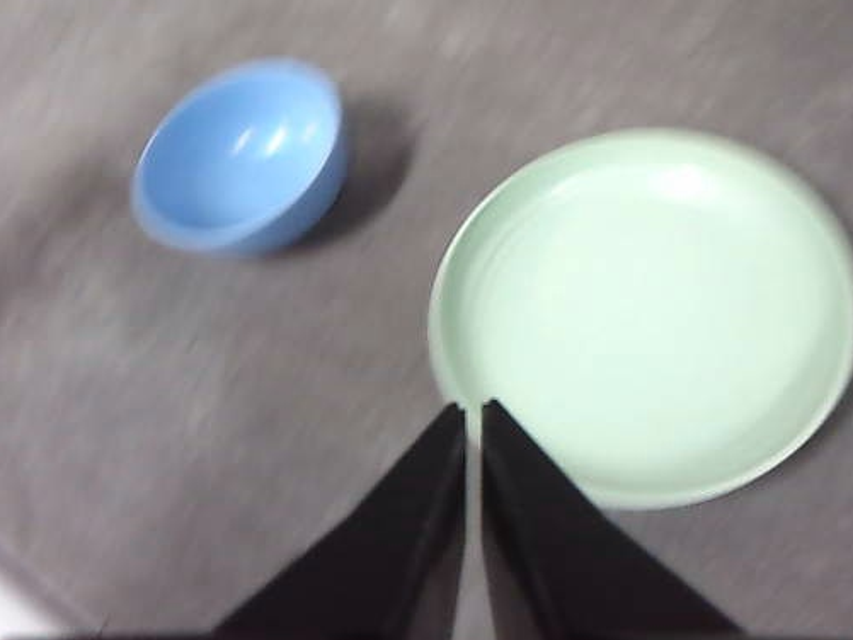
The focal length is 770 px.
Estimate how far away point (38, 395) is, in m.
0.475
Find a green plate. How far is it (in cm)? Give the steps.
Location: (651, 291)
Opposite edges: (471, 217), (831, 409)
Size in pixels = sqrt((831 - 471)^2 + (409 - 217)^2) = 408 px
Real size ≈ 20.0 cm
Distance from the camera = focal length * real size / size in pixels = 770 * 20.0 / 408 = 37.7 cm
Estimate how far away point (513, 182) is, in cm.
43.2
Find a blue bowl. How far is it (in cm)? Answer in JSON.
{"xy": [242, 167], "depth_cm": 51.7}
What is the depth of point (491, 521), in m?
0.107
